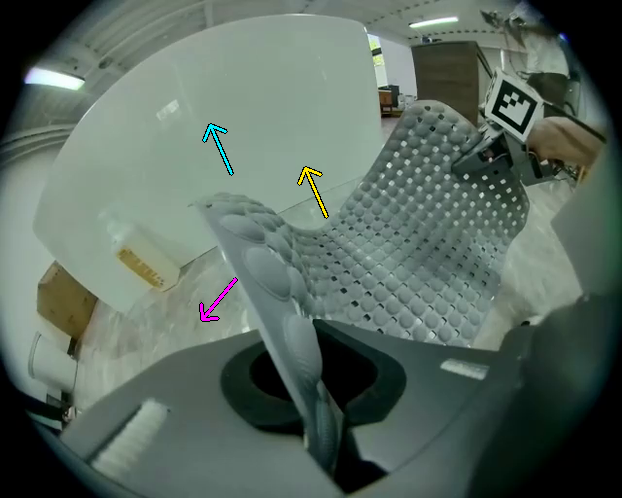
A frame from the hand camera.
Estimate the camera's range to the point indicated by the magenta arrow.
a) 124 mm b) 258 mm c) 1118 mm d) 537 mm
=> b)
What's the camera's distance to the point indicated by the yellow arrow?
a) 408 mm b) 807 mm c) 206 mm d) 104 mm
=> a)
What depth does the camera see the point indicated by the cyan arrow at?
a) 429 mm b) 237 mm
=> b)
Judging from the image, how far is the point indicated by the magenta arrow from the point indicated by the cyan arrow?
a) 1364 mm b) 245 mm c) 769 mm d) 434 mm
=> d)
